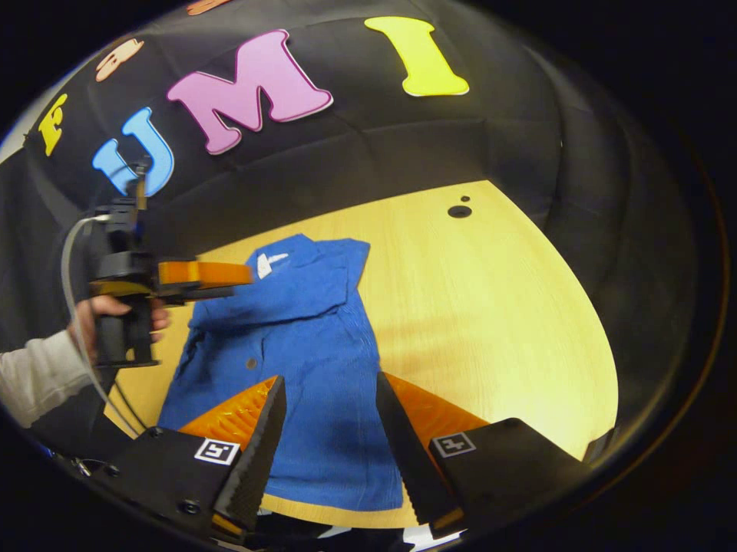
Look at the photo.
How far does the camera sit from pixel (290, 240)? (in millimetres) Tell me briefly.
Answer:
About 601 mm from the camera.
How far does the camera sit from pixel (195, 164)? (in millimetres) Tell me briefly.
Answer:
About 497 mm from the camera.
How far does the camera sit from pixel (385, 438)? (in millimetres) Tell me briefly.
Answer:
About 219 mm from the camera.
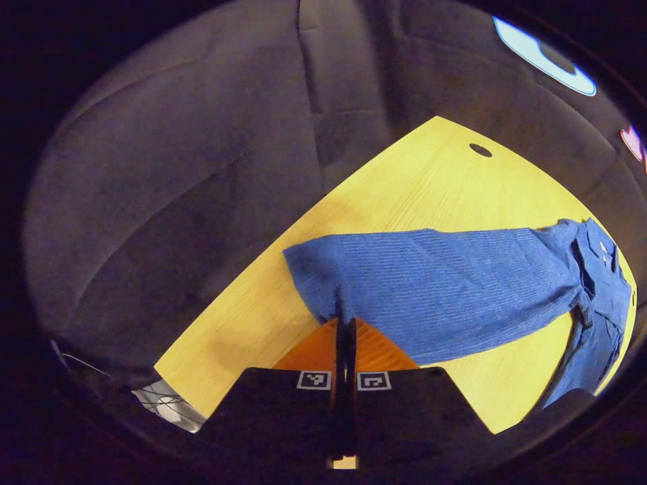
How far does the camera sit from pixel (309, 218)? (in millimetres) Tell me briefly.
Answer:
About 228 mm from the camera.
How far does the camera sit from pixel (218, 168)? (in millimetres) Tell me briefly.
Answer:
About 472 mm from the camera.
How far does the camera sit from pixel (474, 326)? (in millimetres) Tell me briefly.
Answer:
About 140 mm from the camera.
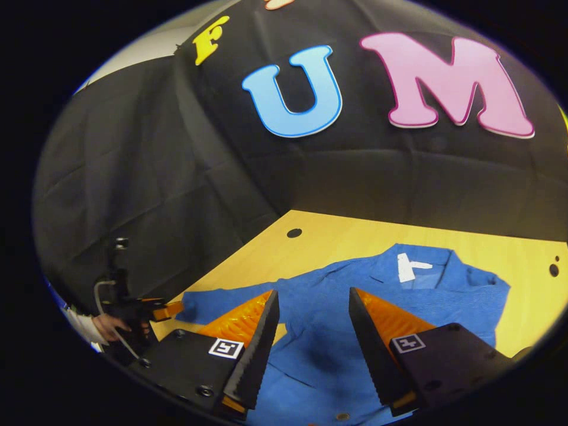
How far does the camera sit from pixel (242, 338)? (in millimetres) Tell me briefly.
Answer:
About 78 mm from the camera.
How far does the camera sit from pixel (163, 169)? (in millimetres) Tell me briefly.
Answer:
About 776 mm from the camera.
How far does the camera sit from pixel (458, 180)? (in millimetres) Tell me briefly.
Answer:
About 313 mm from the camera.
